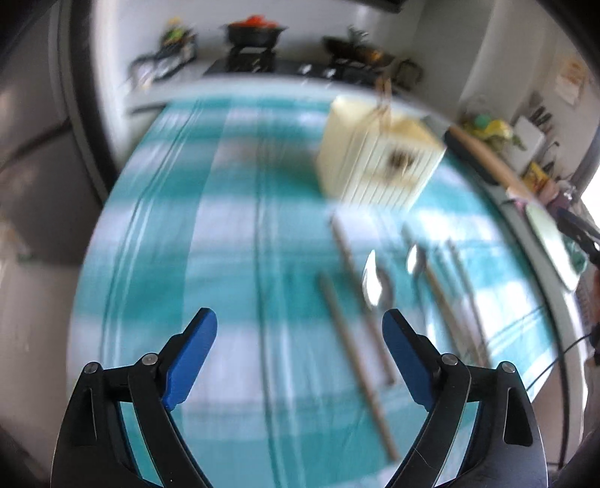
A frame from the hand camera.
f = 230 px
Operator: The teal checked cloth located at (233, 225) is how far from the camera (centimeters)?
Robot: around 28.3 centimetres
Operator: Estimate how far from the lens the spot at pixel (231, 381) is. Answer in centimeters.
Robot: around 18.0 centimetres
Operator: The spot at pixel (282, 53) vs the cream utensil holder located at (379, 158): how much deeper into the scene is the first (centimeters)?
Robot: around 57.9 centimetres
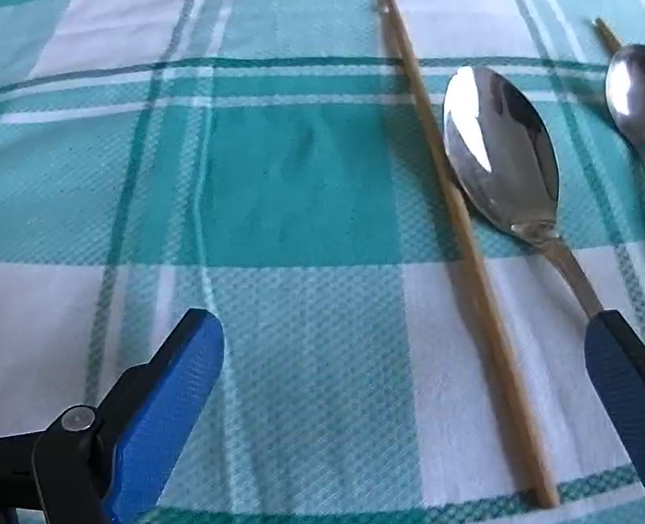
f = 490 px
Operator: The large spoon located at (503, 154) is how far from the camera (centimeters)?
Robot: around 15.6 centimetres
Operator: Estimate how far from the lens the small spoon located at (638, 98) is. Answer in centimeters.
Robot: around 17.1 centimetres
